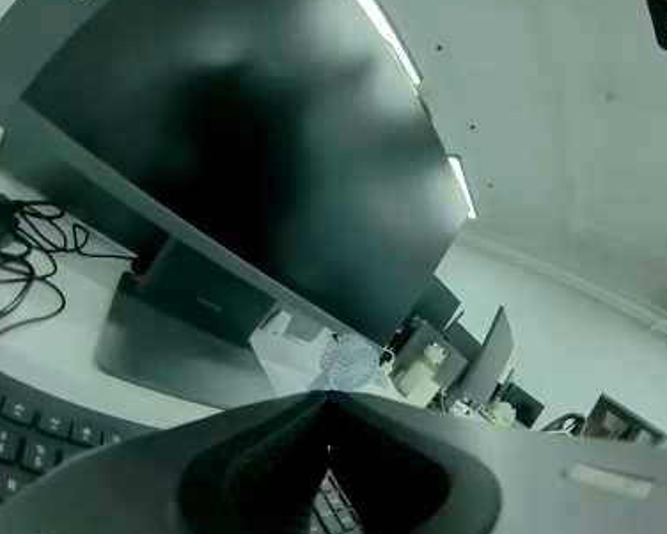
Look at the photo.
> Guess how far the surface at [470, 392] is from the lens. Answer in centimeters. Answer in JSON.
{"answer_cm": 80.2}
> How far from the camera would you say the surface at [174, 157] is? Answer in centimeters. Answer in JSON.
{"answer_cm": 18.5}
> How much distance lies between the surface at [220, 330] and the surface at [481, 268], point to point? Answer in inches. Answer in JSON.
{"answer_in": 182.3}
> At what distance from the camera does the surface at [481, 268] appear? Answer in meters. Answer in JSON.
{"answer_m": 4.159}
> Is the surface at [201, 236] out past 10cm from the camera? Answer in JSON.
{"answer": true}
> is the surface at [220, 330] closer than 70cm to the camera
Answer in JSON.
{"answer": true}
